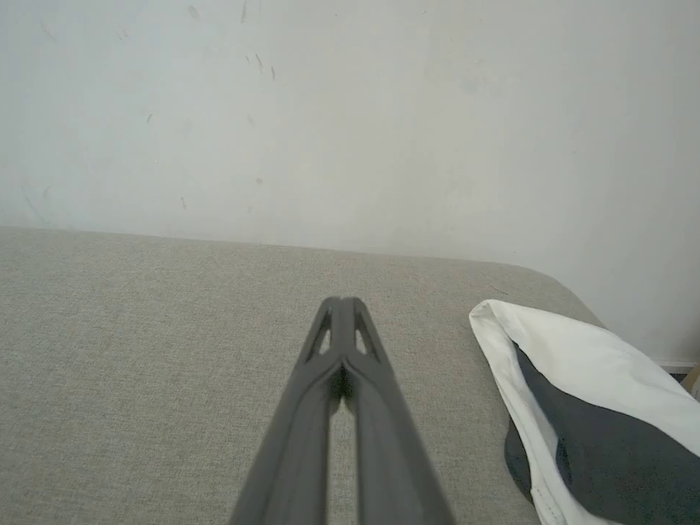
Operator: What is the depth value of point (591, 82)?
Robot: Estimated at 47.3 cm.
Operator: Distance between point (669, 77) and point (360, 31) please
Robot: 41.6 cm or so.
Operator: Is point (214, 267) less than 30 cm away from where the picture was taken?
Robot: No
